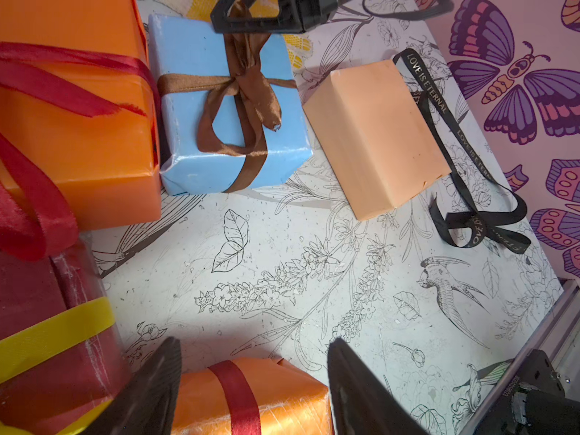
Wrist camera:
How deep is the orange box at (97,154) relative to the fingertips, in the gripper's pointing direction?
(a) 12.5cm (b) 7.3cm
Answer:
b
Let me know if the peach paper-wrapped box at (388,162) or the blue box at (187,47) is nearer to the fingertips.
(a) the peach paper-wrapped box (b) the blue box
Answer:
b
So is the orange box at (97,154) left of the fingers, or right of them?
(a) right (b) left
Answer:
b
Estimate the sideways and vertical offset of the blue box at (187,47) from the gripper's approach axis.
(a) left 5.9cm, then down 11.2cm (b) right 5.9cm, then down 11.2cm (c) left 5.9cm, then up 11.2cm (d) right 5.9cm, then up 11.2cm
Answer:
c
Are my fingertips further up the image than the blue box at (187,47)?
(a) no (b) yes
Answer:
a
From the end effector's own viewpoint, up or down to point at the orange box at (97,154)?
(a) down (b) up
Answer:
b
